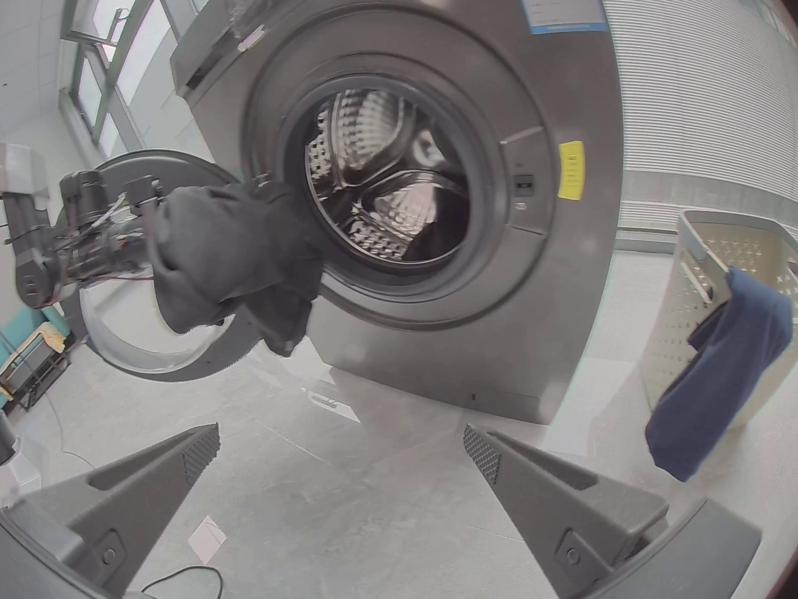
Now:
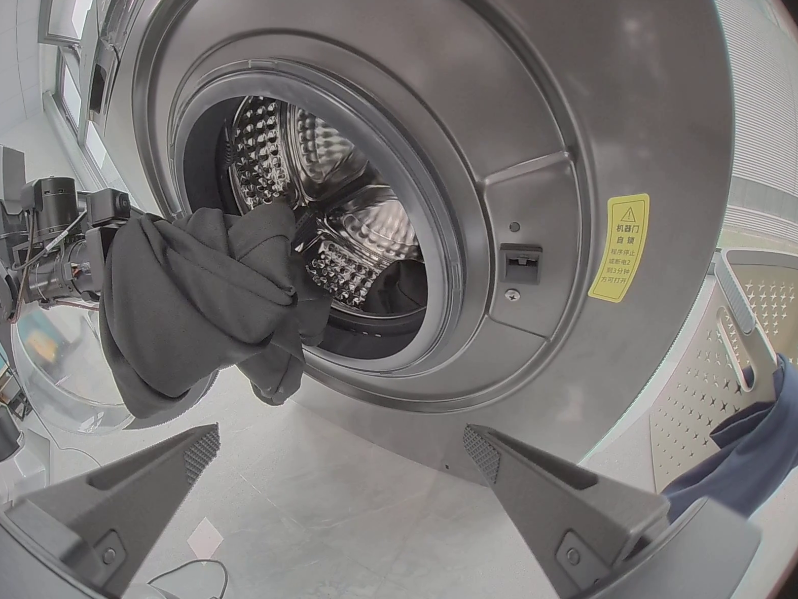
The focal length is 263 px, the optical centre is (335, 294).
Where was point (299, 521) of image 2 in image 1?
[338, 467]
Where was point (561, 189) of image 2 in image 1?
[539, 143]
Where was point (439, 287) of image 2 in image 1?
[479, 207]
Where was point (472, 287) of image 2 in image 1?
[498, 204]
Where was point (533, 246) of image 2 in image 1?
[528, 174]
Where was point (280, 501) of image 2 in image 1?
[318, 451]
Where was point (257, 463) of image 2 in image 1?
[293, 421]
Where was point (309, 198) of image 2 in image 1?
[346, 184]
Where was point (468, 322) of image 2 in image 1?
[496, 230]
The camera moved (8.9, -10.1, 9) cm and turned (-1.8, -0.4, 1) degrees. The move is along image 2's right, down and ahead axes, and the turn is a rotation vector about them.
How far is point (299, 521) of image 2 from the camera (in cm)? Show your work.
In image 1: (338, 467)
Lens distortion: too large to triangulate
Depth ≈ 42.4 cm
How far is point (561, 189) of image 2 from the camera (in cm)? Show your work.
In image 1: (539, 143)
Lens distortion: too large to triangulate
Depth ≈ 8.3 cm
